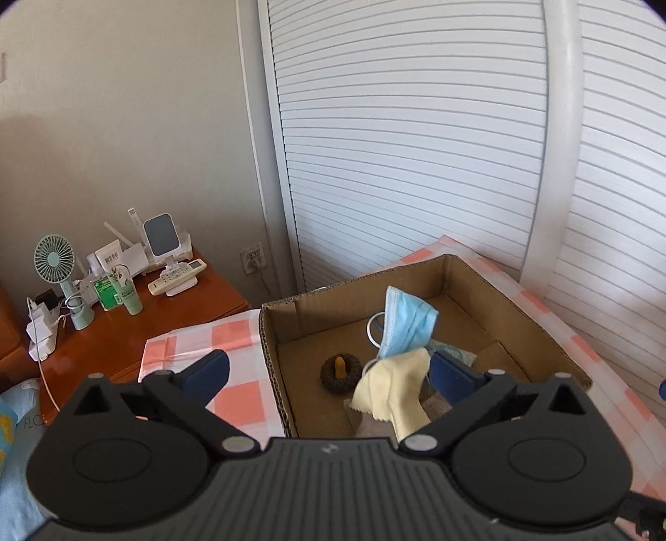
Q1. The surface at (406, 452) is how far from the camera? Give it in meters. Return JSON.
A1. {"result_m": 0.058}

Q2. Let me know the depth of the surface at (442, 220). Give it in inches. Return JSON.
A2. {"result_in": 22.1}

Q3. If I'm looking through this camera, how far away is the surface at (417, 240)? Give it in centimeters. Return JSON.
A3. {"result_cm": 63.5}

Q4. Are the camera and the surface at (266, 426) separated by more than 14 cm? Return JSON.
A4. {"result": true}

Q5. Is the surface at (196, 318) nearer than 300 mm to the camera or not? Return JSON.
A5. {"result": false}

